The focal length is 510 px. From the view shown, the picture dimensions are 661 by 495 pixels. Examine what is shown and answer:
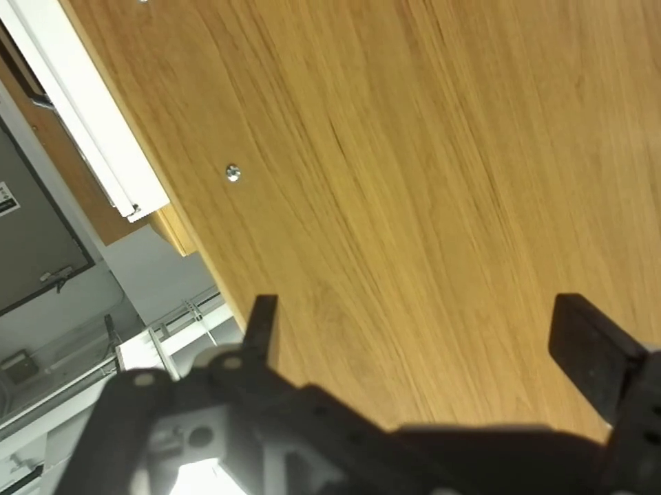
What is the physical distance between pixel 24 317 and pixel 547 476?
3.499 m

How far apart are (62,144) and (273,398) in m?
2.743

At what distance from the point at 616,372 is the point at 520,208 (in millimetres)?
277

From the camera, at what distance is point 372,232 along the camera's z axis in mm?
327

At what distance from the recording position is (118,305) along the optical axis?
10.661ft

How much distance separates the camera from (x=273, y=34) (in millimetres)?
275

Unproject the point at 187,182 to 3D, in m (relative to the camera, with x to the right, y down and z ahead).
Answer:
(-0.075, -0.034, 0.264)

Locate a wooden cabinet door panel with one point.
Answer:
(421, 172)

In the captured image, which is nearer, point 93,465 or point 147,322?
point 93,465

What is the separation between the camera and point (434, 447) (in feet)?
0.297

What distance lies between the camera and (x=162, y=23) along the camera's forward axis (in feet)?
0.811

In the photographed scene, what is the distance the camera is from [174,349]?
109.89 inches

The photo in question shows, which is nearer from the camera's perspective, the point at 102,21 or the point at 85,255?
the point at 102,21

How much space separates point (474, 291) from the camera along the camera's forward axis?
0.379 m

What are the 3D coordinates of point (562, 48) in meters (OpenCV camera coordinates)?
(0.174, -0.150, 0.386)

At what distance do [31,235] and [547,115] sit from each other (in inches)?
124.00

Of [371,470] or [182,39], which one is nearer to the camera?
[371,470]

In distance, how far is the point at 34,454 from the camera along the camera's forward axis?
2.566 meters
